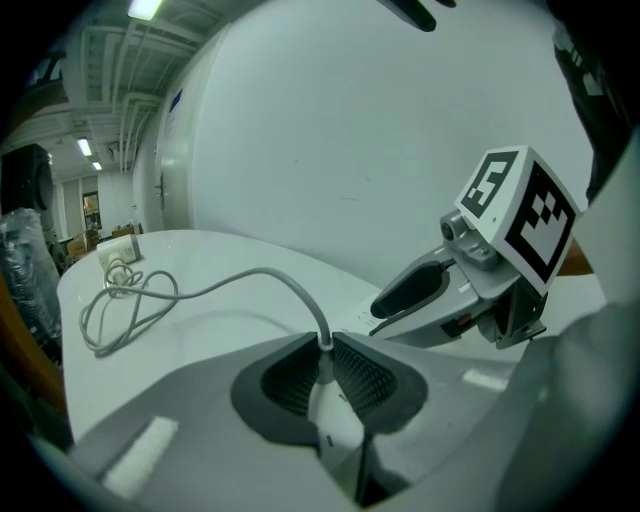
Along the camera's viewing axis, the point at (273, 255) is 38.8 centimeters out.
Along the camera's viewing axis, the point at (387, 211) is 30.8 centimeters out.
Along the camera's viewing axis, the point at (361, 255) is 36.0 centimeters out.
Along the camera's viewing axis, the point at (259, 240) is 48.2 centimeters out.
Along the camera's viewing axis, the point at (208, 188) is 54.6 centimeters out.
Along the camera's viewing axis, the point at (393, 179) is 28.3 centimeters out.
